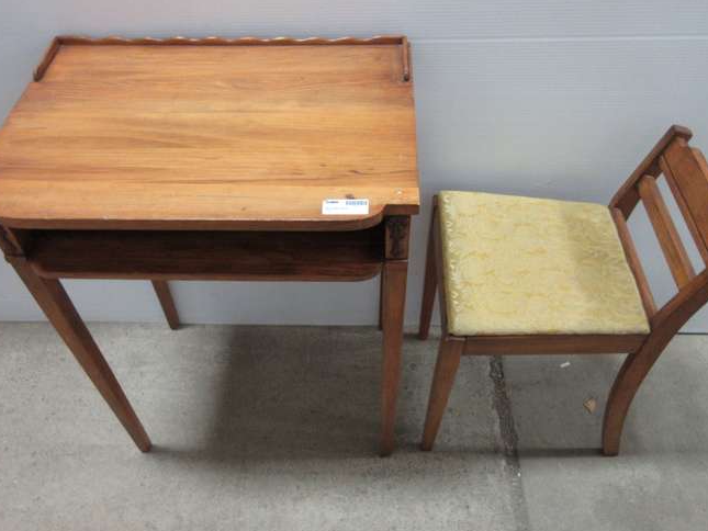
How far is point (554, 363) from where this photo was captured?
1678 millimetres

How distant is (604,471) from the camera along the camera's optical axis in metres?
1.48

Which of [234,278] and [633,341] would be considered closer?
[234,278]

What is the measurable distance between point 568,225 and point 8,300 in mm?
1477

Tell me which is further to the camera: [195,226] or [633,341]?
[633,341]

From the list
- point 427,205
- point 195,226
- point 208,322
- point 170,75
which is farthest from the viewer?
point 208,322

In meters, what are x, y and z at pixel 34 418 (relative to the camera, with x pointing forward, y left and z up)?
(1.59, 0.82, -0.39)

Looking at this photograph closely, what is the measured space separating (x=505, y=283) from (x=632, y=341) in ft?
0.86

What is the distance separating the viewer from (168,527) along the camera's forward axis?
1.40 meters

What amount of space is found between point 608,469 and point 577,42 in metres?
0.97

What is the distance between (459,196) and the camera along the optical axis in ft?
4.35

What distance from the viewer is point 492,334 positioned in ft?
3.77

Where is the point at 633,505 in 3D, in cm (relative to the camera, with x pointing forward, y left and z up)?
(142, -64, -55)

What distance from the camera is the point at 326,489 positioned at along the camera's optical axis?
146 cm

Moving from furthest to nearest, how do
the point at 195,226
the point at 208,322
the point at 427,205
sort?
the point at 208,322
the point at 427,205
the point at 195,226

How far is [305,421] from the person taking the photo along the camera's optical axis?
1580 mm

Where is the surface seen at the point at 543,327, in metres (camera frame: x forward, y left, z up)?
(1.15, -0.35, -0.11)

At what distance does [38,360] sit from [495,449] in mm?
1244

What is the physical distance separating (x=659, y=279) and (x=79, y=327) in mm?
1383

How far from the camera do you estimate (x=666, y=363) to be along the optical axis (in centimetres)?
169

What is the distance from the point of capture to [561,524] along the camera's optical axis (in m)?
1.39

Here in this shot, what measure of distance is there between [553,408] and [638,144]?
69 cm

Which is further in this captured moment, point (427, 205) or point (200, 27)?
point (427, 205)
